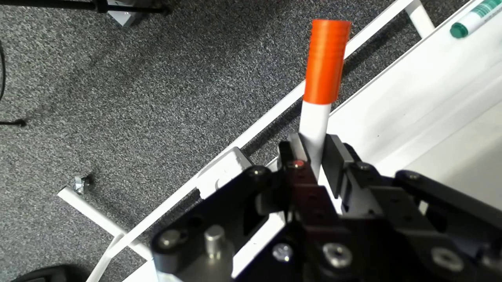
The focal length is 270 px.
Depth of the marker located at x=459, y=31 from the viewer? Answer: 0.266 meters
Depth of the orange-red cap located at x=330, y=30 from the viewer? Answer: 0.142 meters
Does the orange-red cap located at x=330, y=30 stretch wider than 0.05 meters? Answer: no
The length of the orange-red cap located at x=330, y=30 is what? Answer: 0.045 meters
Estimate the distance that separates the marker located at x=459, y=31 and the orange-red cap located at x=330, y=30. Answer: 0.213 meters
